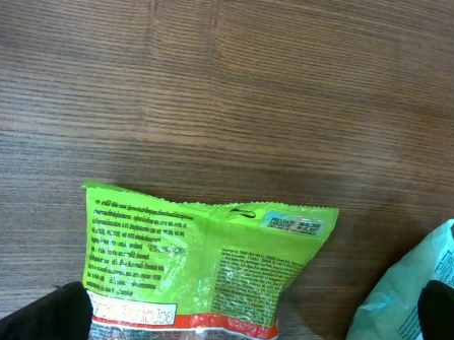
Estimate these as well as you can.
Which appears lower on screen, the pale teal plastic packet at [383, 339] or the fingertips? the pale teal plastic packet at [383, 339]
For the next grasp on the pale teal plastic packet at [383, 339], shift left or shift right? right
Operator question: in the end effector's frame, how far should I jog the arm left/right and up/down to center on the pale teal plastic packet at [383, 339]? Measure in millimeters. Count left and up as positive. (-83, -113)
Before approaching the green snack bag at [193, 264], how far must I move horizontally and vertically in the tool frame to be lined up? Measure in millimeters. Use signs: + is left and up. (34, -46)
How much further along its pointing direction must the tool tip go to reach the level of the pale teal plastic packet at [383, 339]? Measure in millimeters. 76
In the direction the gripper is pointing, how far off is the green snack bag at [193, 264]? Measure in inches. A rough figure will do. 3
